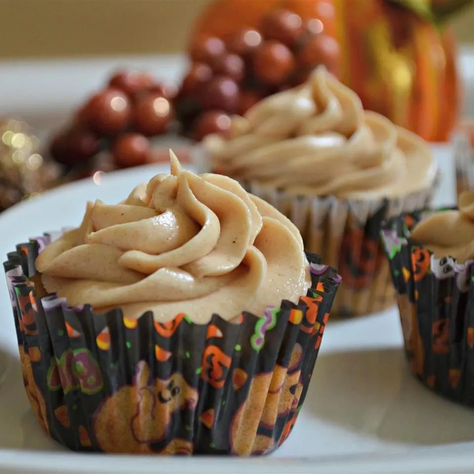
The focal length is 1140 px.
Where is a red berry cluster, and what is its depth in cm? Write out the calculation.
Position in the image: (250, 69)
Edges: (177, 109), (323, 29)
Size in the image = √((323 - 177)² + (109 - 29)²) = 166 px
Real size ≈ 5.9 cm
Depth = focal length × real size / size in the image = 1140 × 5.9 / 166 = 40.5 cm
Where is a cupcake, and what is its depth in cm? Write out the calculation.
Position in the image: (331, 177)
Edges: (265, 98), (394, 302)
Size in the image = √((394 - 265)² + (302 - 98)²) = 241 px
Real size ≈ 6.7 cm
Depth = focal length × real size / size in the image = 1140 × 6.7 / 241 = 31.7 cm
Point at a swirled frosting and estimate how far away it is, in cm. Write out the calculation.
Position in the image: (180, 251)
Edges: (38, 257), (302, 249)
Size in the image = √((302 - 38)² + (257 - 249)²) = 264 px
Real size ≈ 5.8 cm
Depth = focal length × real size / size in the image = 1140 × 5.8 / 264 = 25.0 cm
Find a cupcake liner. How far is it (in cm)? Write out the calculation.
Position in the image: (164, 370)
Edges: (21, 363), (310, 377)
Size in the image = √((310 - 21)² + (377 - 363)²) = 289 px
Real size ≈ 6.2 cm
Depth = focal length × real size / size in the image = 1140 × 6.2 / 289 = 24.5 cm
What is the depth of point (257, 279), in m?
0.244
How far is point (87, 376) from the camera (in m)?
0.241
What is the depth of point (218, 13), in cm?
47.4
